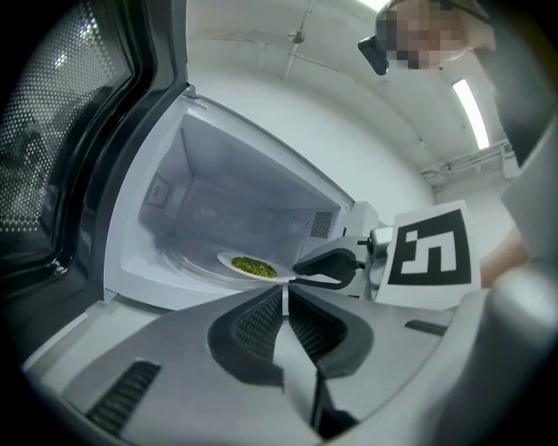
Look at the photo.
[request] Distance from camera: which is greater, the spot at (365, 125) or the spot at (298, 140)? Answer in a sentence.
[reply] It's the spot at (365, 125).
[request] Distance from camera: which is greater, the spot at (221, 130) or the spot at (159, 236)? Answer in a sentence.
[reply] It's the spot at (159, 236).
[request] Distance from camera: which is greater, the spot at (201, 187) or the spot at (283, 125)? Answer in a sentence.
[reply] It's the spot at (283, 125).
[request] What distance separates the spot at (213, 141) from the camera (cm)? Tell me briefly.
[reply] About 15 cm.
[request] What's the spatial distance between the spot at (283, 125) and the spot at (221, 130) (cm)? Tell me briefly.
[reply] Looks like 145 cm.
